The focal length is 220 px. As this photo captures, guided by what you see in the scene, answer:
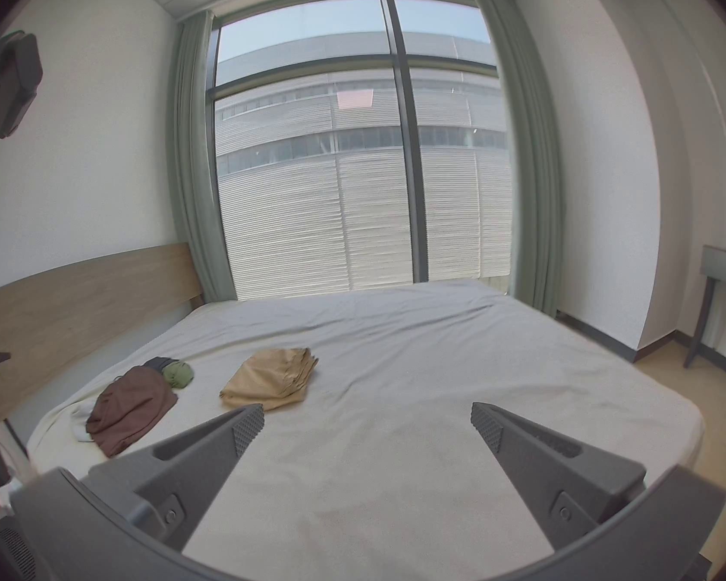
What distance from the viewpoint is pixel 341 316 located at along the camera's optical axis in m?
1.043

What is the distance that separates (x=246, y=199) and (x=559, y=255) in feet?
7.593

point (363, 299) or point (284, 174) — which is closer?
point (363, 299)

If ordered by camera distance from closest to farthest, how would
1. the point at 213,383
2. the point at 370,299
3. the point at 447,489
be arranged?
the point at 447,489
the point at 213,383
the point at 370,299

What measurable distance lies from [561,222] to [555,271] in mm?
359

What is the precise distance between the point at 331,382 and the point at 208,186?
4.980ft

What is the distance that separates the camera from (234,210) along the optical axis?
1.451m

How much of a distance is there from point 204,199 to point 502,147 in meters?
2.121

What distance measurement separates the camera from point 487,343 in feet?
2.174

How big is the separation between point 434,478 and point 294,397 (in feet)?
1.199

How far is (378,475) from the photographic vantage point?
1.021 ft

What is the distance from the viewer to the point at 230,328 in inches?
39.30

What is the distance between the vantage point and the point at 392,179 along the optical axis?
146.0cm

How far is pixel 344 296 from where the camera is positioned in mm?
1359

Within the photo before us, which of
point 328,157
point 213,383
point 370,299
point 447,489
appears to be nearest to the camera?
point 447,489

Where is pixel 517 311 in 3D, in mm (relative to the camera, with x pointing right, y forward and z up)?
(678, 863, -91)

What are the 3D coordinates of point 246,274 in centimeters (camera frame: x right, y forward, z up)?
(-86.5, 155.2, 12.3)

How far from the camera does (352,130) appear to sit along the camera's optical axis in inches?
53.31

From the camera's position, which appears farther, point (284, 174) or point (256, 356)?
point (284, 174)

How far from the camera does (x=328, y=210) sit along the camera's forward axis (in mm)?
1492

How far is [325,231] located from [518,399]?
4.697ft

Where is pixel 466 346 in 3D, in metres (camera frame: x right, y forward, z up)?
(0.336, 0.671, -0.179)

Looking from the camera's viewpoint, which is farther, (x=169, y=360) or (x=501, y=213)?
(x=501, y=213)
